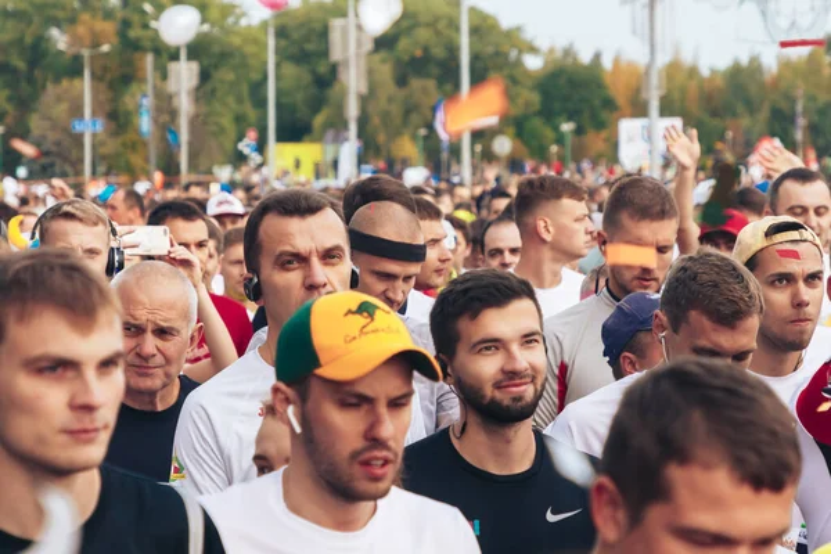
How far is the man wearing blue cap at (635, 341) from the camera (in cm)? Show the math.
Edge pixels: (631, 293), (631, 374)
True size ~ 31.0 cm
Size in pixels = 374 - 293 = 81 px
Focal length ~ 1660 px
Distance from the camera = focal length * true size / size in pixels = 1660 * 31.0 / 81 = 635.3 cm
